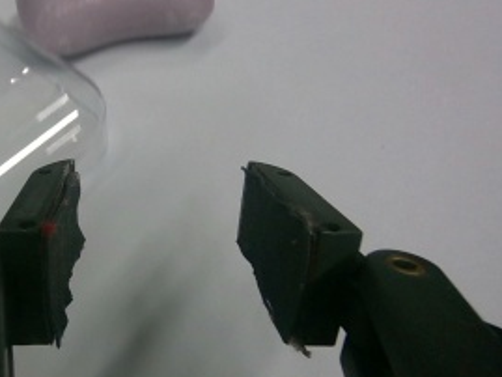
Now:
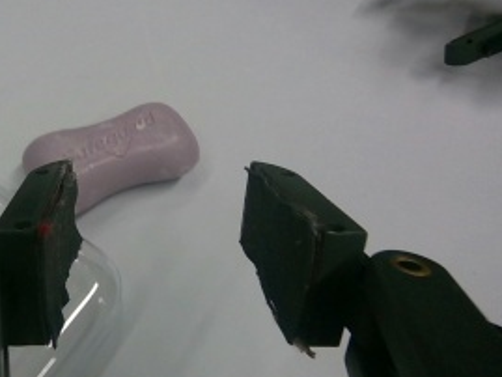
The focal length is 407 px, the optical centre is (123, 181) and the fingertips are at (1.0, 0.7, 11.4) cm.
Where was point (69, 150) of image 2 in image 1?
out of view
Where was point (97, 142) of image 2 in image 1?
out of view
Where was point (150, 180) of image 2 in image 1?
[158, 31]
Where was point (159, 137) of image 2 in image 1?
out of view
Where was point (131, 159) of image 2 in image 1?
out of view
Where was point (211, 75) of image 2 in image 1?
out of view
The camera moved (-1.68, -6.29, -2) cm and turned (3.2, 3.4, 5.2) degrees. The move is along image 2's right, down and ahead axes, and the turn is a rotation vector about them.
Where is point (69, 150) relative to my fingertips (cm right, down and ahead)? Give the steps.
Same point in image 1: out of view, so can't triangulate
Estimated depth ~ 20.5 cm
Right of the camera = (x - centre x) * depth / focal length = (69 - 123) * 20.5 / 407 = -2.7 cm
Down from the camera = (y - centre y) * depth / focal length = (150 - 181) * 20.5 / 407 = -1.6 cm
From the fingertips = (right, down, depth) - fingertips = (-2.7, -1.6, 20.5) - (1.0, 0.7, 11.4) = (-3.7, -2.3, 9.1) cm
Would the fingertips close on that exact spot? no
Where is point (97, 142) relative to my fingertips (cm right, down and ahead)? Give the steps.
Same point in image 1: out of view, so can't triangulate
Estimated depth ~ 21.0 cm
Right of the camera = (x - centre x) * depth / focal length = (97 - 123) * 21.0 / 407 = -1.3 cm
Down from the camera = (y - centre y) * depth / focal length = (142 - 181) * 21.0 / 407 = -2.0 cm
From the fingertips = (right, down, depth) - fingertips = (-1.3, -2.0, 21.0) - (1.0, 0.7, 11.4) = (-2.3, -2.7, 9.6) cm
Would the fingertips close on that exact spot? no
